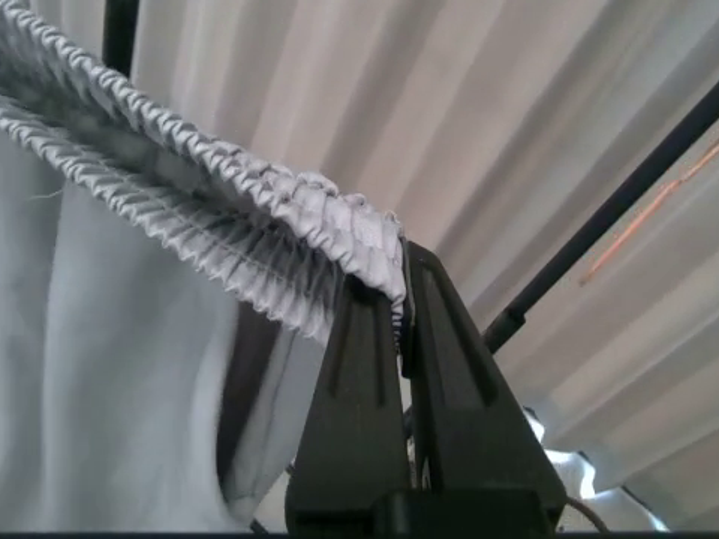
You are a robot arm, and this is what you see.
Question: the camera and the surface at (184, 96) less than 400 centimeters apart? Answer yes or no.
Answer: yes

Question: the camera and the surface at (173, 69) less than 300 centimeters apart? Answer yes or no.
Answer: yes

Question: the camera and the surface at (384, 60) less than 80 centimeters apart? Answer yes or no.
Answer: no

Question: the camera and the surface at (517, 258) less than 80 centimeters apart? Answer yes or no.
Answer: no

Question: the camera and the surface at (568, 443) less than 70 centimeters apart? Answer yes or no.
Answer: no

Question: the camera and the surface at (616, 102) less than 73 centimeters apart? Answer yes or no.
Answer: no

